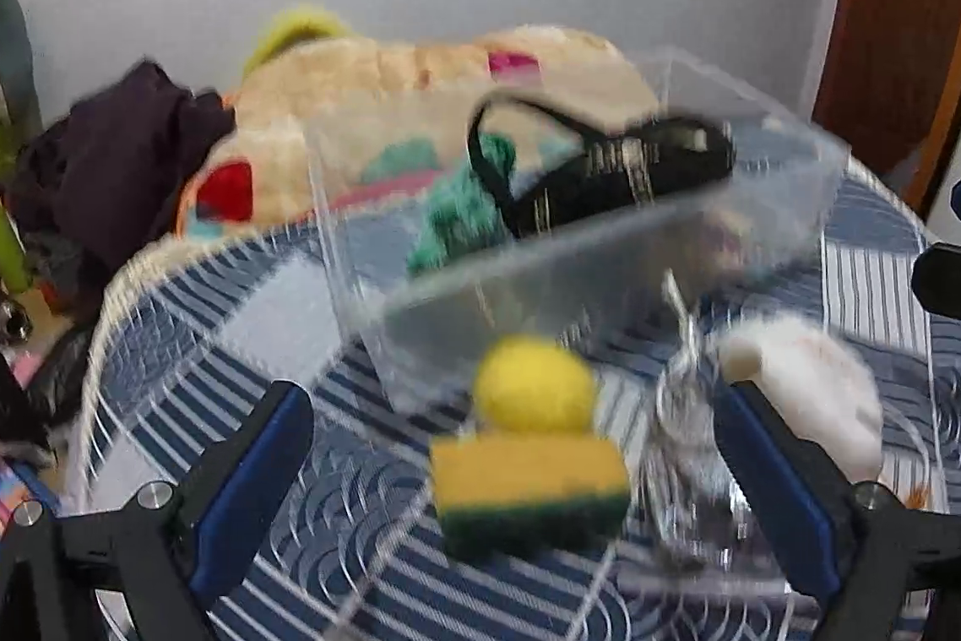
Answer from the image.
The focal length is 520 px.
Checking the beige plush blanket at [430, 95] against the white fluffy pouch at [810, 391], the farther from the camera turns out to be the beige plush blanket.
The vector from the yellow-green sponge at [527, 492] to the yellow ball at [535, 384] has a length of four centimetres.
The estimated width of the yellow ball at [535, 384] is five centimetres.
The black strap at [624, 171] and the beige plush blanket at [430, 95] are fourteen centimetres apart.
